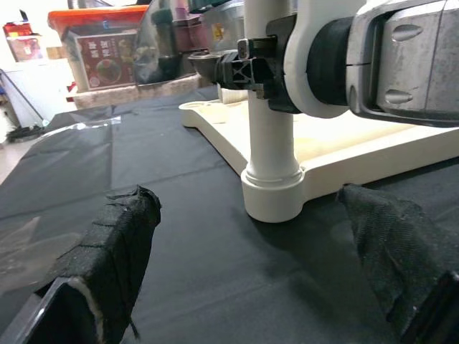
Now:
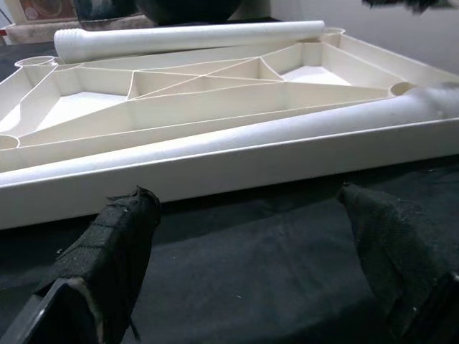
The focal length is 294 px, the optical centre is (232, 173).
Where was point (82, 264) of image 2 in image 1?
on the gripper
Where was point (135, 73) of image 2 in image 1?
hidden
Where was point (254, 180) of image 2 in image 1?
out of view
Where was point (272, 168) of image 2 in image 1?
out of view
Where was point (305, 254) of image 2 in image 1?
out of view
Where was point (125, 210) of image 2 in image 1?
on the gripper
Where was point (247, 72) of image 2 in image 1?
hidden
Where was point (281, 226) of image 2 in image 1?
out of view
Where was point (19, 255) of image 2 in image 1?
hidden
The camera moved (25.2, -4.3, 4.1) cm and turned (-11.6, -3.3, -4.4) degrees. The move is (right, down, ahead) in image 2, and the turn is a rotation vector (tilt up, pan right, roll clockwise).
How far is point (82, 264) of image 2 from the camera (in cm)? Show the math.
Same point in image 1: it moves with the camera, so can't triangulate
Estimated depth ≈ 6.0 cm
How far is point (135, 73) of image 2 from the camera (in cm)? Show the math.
Same point in image 1: hidden, so can't triangulate
Estimated depth ≈ 35.9 cm
